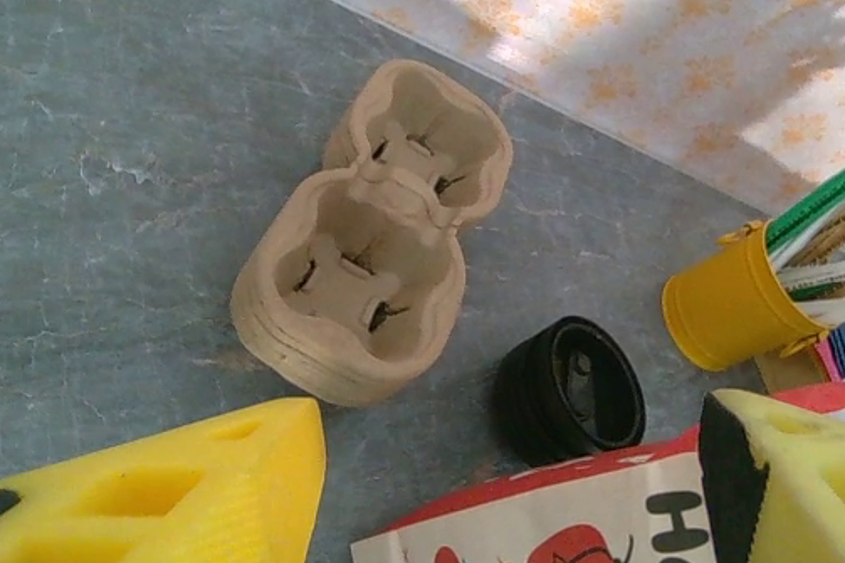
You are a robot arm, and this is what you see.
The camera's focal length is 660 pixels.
Query: Which side is the yellow cup at (728, 308) on compared to the brown cup carrier at (350, 286) in the image, right or left?
Result: right
Query: if the fingers only open to 0.3 m, is the brown cup carrier at (350, 286) narrow enough for them? (yes/no)
Result: yes
